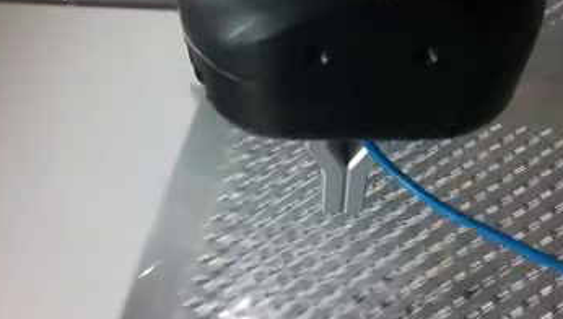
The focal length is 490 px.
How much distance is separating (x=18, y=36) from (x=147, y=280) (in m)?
0.418

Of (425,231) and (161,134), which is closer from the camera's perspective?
(425,231)

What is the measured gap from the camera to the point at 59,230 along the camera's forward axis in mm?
481

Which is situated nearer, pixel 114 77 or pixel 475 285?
pixel 475 285

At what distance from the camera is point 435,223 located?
39.3 centimetres

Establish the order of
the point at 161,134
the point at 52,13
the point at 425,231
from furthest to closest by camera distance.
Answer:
the point at 52,13
the point at 161,134
the point at 425,231

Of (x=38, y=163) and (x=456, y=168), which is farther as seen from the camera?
(x=38, y=163)

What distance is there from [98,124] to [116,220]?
12.9 cm

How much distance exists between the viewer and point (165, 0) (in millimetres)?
647

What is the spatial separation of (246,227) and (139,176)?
0.137 m

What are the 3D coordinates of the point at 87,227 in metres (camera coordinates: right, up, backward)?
(-0.183, -0.064, -0.476)

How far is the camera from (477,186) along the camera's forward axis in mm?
401

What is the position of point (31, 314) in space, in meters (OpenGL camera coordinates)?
(-0.216, -0.135, -0.438)

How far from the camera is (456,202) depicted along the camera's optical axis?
1.309 feet

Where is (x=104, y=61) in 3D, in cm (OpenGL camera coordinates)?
(-20.9, 11.6, -60.5)

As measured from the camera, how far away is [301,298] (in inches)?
15.21

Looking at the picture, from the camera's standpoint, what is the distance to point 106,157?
52.1cm

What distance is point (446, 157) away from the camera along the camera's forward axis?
0.420 meters

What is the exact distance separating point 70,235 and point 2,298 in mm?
78

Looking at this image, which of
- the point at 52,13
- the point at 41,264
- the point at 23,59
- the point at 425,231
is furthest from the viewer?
the point at 52,13

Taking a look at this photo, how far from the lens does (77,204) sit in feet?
1.624

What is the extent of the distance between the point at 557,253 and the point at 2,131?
22.41 inches

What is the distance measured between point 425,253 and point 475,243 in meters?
0.040
